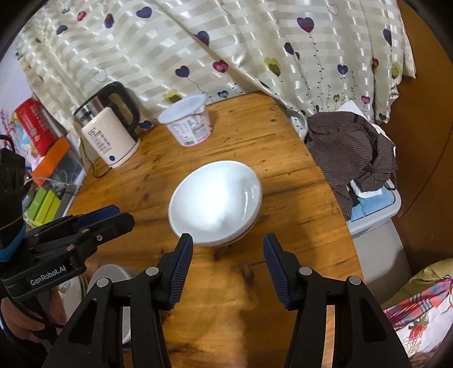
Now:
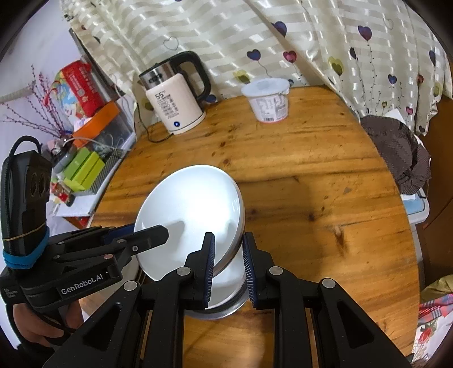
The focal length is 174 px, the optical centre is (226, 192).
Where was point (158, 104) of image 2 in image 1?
[92, 141]
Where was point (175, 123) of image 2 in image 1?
[111, 157]
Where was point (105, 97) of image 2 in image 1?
[56, 133]
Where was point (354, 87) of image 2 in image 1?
[296, 85]
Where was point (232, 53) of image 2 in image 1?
[161, 74]
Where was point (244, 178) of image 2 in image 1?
[158, 215]
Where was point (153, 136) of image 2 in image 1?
[97, 171]
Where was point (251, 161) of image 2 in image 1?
[166, 195]
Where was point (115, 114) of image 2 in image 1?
[66, 150]
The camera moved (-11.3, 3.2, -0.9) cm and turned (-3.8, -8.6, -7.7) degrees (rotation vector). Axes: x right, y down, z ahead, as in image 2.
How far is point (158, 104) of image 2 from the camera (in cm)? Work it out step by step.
Same point in image 1: (92, 141)
Lens distortion: too large to triangulate
Depth ≈ 44.6 cm
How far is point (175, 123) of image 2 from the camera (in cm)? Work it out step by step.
Same point in image 1: (111, 157)
Lens distortion: too large to triangulate
Depth ≈ 50.0 cm
